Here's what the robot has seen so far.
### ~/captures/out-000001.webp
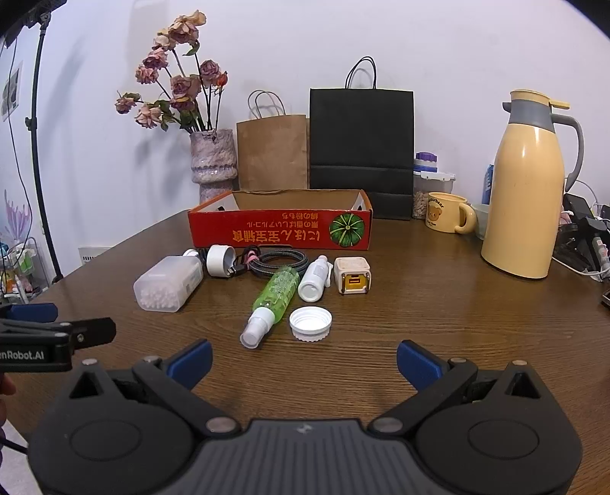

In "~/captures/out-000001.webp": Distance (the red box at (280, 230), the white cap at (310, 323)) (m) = 0.25
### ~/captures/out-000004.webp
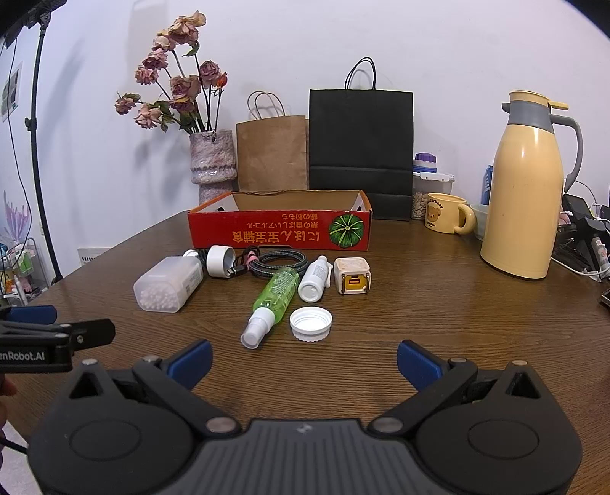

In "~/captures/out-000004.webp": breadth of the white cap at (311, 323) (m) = 0.04
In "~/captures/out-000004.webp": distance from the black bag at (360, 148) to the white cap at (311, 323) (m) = 0.52
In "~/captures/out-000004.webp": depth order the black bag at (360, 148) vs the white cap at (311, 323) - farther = black bag
